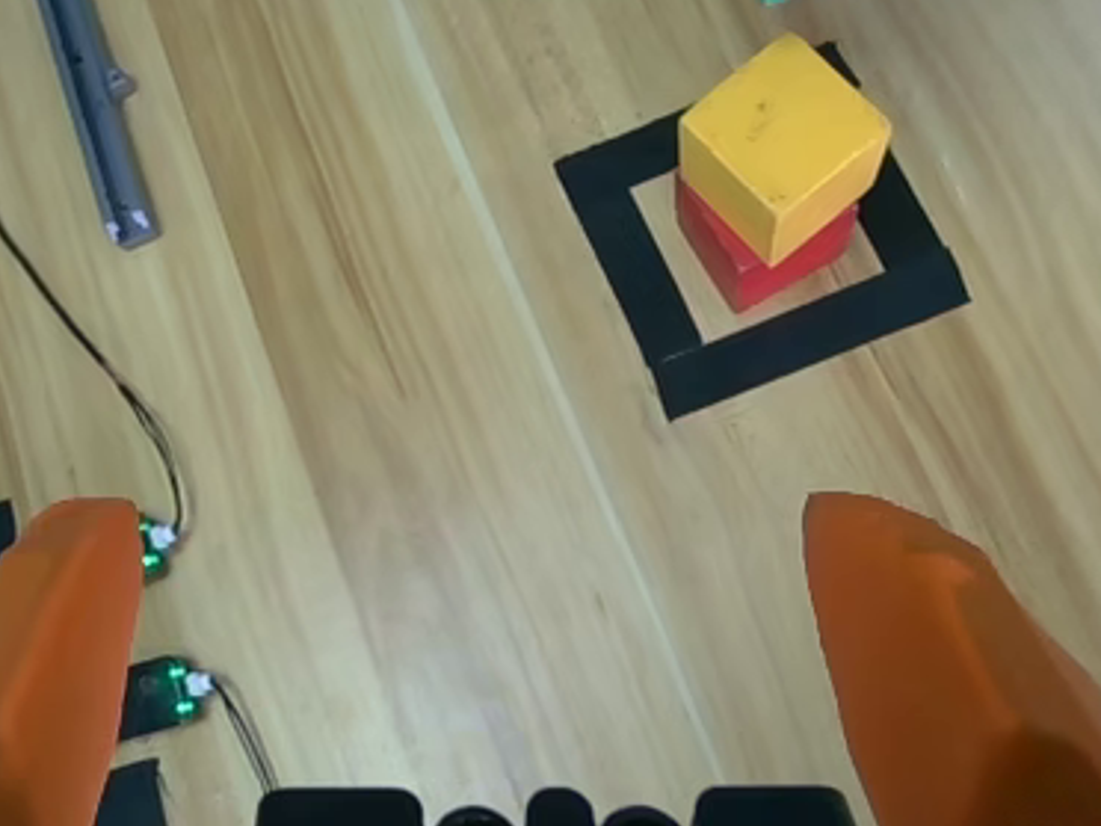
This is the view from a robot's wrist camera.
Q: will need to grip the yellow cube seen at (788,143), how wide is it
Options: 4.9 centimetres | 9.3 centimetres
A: 4.9 centimetres
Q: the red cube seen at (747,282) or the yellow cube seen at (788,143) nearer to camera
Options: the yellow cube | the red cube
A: the yellow cube
